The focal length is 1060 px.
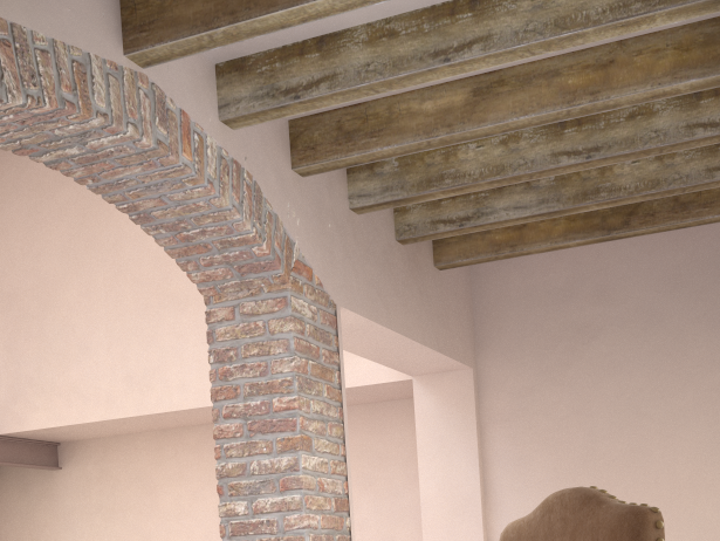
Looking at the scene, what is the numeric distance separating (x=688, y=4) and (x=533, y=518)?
1.90 m

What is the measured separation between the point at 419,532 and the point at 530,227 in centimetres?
235

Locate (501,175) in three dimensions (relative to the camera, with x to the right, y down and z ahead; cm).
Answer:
(60, -38, 476)

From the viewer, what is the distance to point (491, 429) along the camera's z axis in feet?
20.7

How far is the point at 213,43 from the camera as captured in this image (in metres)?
3.57

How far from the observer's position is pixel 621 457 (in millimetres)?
5938

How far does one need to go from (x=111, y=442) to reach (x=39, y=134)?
5.10 meters

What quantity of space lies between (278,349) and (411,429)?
3077mm

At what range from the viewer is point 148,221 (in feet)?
13.7

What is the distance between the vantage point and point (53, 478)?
840 cm

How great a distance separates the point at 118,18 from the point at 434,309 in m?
2.69

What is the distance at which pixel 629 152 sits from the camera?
4560 millimetres

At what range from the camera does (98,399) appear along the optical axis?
24.7ft

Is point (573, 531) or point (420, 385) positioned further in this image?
point (420, 385)

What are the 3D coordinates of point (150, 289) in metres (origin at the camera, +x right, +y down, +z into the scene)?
(-1.41, 0.15, 7.52)

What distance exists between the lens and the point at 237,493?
427 cm

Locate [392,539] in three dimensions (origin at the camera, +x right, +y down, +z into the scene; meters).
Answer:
(0.21, 1.78, 7.12)

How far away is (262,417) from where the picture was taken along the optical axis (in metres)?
4.30

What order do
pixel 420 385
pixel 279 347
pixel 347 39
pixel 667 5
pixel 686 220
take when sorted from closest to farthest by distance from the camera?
pixel 667 5, pixel 347 39, pixel 279 347, pixel 686 220, pixel 420 385

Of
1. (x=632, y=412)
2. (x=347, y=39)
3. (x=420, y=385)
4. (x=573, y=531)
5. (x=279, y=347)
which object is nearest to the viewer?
(x=573, y=531)

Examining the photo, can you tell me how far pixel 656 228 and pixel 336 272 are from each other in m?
1.77

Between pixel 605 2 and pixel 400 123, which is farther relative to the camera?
pixel 400 123

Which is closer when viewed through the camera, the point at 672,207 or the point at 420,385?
the point at 672,207
